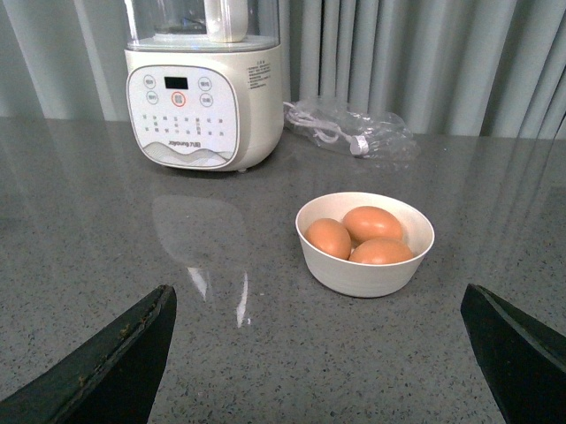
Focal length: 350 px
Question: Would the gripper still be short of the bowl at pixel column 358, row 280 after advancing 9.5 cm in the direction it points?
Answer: Yes.

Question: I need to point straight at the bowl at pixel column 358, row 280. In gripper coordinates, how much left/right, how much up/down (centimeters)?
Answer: Right 4.9 cm and down 10.9 cm.

